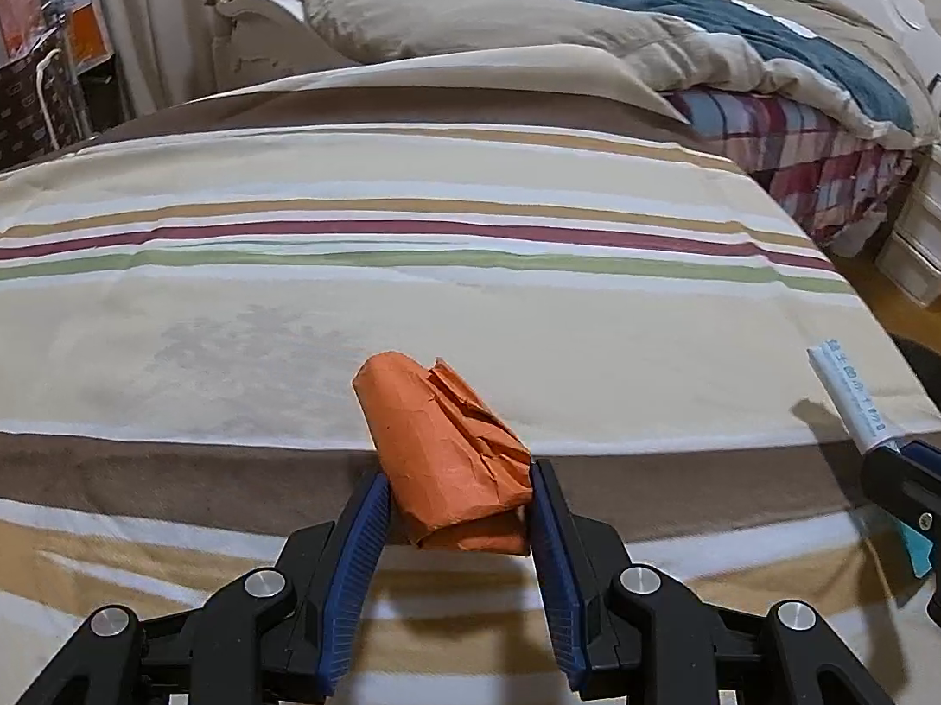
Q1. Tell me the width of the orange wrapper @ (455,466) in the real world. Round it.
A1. roughly 3 cm

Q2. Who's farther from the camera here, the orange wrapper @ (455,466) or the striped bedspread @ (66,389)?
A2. The striped bedspread lies farther out.

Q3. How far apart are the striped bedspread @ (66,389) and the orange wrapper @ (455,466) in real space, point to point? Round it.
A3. Just about 16 cm.

